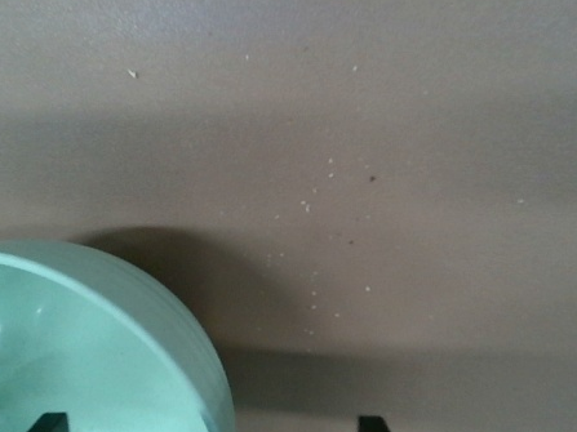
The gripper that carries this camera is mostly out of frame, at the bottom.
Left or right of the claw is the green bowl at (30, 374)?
left
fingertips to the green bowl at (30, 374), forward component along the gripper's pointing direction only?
5.1 centimetres
